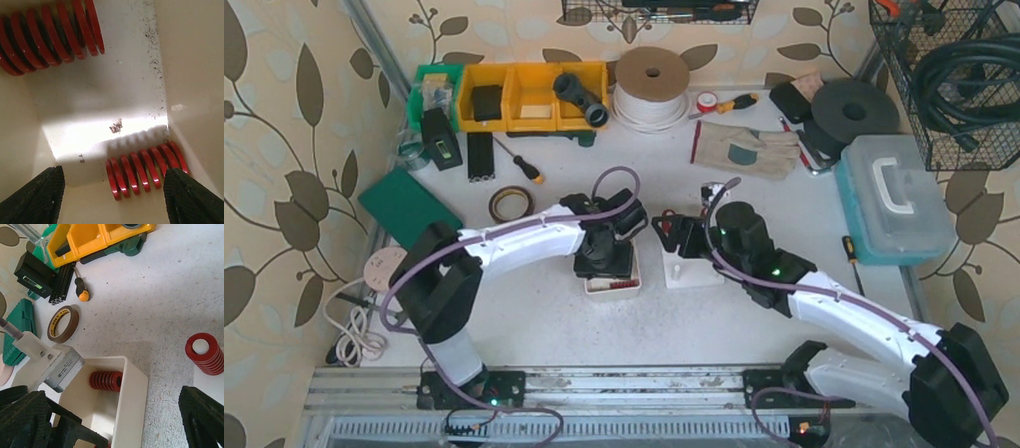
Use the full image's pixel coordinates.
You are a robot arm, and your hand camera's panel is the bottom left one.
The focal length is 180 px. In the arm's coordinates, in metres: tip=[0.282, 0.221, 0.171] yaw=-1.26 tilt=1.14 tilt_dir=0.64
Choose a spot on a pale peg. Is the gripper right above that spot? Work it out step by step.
Pale peg: at (200, 346)
Where the gripper would land: (195, 425)
Gap right in the image ≈ 0.038 m
Gap up in the image ≈ 0.059 m
Image right, in the arm's axes = (cos(yaw), sin(yaw)) = (cos(-1.26), sin(-1.26)) = (0.306, -0.952)
Image up, in the arm's axes = (-sin(yaw), cos(yaw)) = (0.952, 0.306)
Move = gap right × image right + gap up × image up = 0.038 × (0.306, -0.952) + 0.059 × (0.952, 0.306) = (0.068, -0.018) m
New position = tip + move = (0.282, 0.221) + (0.068, -0.018) = (0.350, 0.203) m
Length of the move = √(0.068² + (-0.018)²) = 0.070 m
Lined up (within 0.02 m)? 0.070 ≥ 0.02, so no
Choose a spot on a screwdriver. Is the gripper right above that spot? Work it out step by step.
Screwdriver: at (81, 289)
Where the gripper would land: (195, 425)
Gap right in the image ≈ -0.182 m
Gap up in the image ≈ 0.304 m
Image right, in the arm's axes = (cos(yaw), sin(yaw)) = (cos(-1.26), sin(-1.26)) = (0.306, -0.952)
Image up, in the arm's axes = (-sin(yaw), cos(yaw)) = (0.952, 0.306)
Move = gap right × image right + gap up × image up = -0.182 × (0.306, -0.952) + 0.304 × (0.952, 0.306) = (0.234, 0.266) m
New position = tip + move = (0.282, 0.221) + (0.234, 0.266) = (0.516, 0.487) m
Length of the move = √(0.234² + 0.266²) = 0.354 m
Lined up (within 0.02 m)? 0.354 ≥ 0.02, so no
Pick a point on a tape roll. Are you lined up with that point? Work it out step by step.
Tape roll: at (63, 323)
Where the gripper would land: (195, 425)
Gap right in the image ≈ -0.267 m
Gap up in the image ≈ 0.254 m
Image right, in the arm's axes = (cos(yaw), sin(yaw)) = (cos(-1.26), sin(-1.26)) = (0.306, -0.952)
Image up, in the arm's axes = (-sin(yaw), cos(yaw)) = (0.952, 0.306)
Move = gap right × image right + gap up × image up = -0.267 × (0.306, -0.952) + 0.254 × (0.952, 0.306) = (0.160, 0.332) m
New position = tip + move = (0.282, 0.221) + (0.160, 0.332) = (0.442, 0.553) m
Length of the move = √(0.160² + 0.332²) = 0.369 m
Lined up (within 0.02 m)? 0.369 ≥ 0.02, so no
